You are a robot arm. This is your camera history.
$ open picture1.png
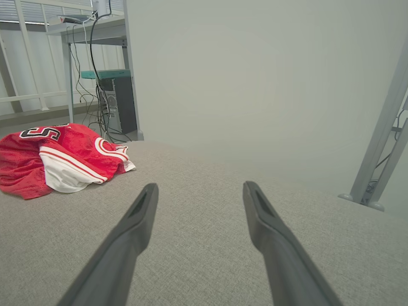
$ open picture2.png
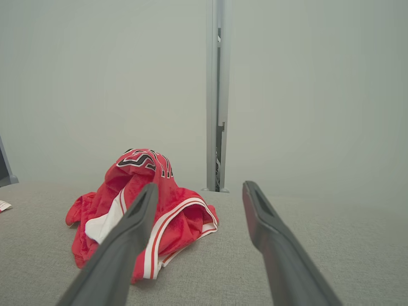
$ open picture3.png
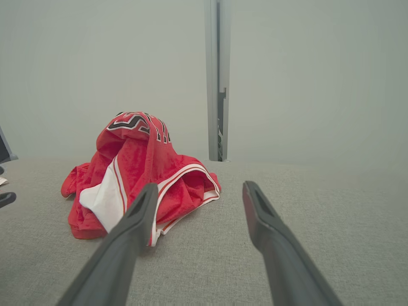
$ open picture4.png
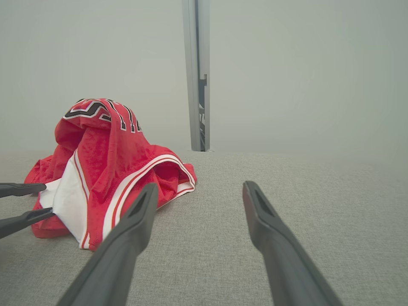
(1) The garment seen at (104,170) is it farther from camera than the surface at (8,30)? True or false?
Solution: False.
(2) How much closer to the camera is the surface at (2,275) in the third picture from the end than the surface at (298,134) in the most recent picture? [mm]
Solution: 460 mm.
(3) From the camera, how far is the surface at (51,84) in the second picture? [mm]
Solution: 789 mm.
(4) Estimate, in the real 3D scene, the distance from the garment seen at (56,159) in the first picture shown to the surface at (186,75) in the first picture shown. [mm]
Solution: 593 mm.
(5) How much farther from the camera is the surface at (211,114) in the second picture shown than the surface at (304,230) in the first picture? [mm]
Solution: 472 mm.
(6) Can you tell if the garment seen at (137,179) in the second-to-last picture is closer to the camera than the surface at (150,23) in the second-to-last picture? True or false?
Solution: True.
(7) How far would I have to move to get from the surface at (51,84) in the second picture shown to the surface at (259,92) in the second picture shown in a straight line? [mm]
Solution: 791 mm.
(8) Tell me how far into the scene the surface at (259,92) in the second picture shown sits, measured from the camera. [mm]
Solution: 695 mm.
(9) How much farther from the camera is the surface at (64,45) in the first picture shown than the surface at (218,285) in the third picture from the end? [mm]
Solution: 1188 mm.
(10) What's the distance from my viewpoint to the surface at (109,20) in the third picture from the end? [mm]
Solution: 690 mm.
